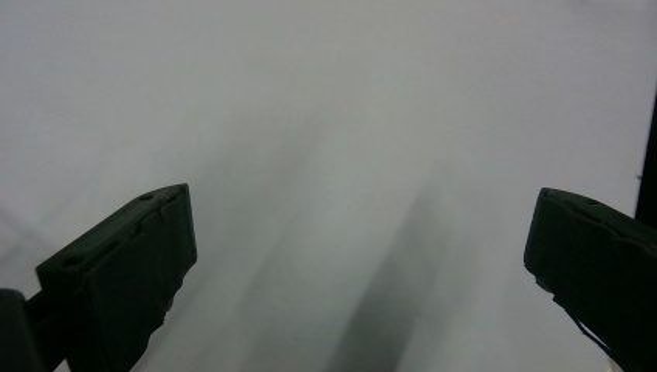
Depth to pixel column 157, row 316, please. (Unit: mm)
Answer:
approx. 72 millimetres
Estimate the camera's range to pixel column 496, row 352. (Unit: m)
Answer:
approx. 0.129 metres
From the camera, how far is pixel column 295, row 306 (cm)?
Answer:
approx. 12.5 centimetres
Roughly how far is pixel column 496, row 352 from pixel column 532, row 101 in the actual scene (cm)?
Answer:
approx. 13.2 centimetres
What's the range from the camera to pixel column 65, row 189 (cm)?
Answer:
approx. 13.0 centimetres
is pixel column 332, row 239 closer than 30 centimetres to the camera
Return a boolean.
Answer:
true
